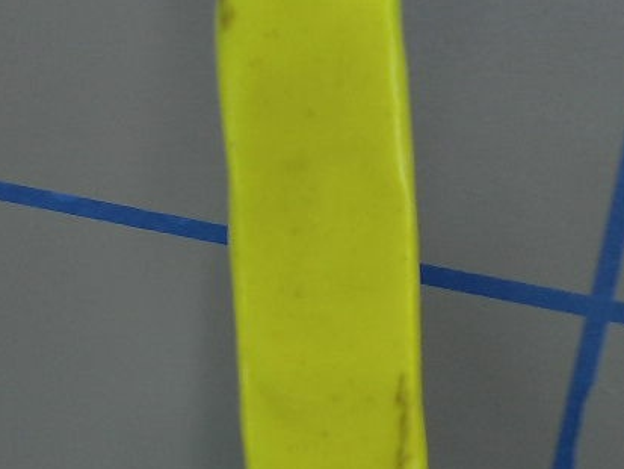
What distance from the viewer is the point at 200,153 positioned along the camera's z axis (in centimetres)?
34.9

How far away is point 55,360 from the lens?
0.38 meters

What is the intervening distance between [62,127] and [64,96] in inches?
0.64

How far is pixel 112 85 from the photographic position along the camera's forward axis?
0.35 meters

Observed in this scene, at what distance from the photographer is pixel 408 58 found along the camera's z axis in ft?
1.07

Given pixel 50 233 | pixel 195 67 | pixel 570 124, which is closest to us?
pixel 570 124

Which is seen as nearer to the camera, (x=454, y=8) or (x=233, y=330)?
(x=454, y=8)

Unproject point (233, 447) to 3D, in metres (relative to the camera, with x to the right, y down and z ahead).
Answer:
(-0.041, 0.112, 0.362)

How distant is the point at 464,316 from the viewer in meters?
0.33

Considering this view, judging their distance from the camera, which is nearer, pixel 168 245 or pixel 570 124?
pixel 570 124

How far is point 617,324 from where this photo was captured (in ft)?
1.05

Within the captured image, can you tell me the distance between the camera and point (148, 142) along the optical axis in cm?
35.3

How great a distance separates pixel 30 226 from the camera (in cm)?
36.9

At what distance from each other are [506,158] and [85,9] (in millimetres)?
220

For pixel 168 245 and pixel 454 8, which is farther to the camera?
pixel 168 245

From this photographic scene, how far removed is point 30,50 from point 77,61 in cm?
2.7

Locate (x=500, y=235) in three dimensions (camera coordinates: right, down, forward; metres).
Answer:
(0.087, 0.000, 0.327)

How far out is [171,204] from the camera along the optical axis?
0.35 meters

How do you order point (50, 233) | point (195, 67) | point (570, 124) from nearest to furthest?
point (570, 124), point (195, 67), point (50, 233)

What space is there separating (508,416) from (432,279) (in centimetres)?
7.5

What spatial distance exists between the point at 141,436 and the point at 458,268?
190mm

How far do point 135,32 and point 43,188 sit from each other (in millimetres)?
95

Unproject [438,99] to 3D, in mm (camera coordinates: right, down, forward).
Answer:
(58, -62, 326)
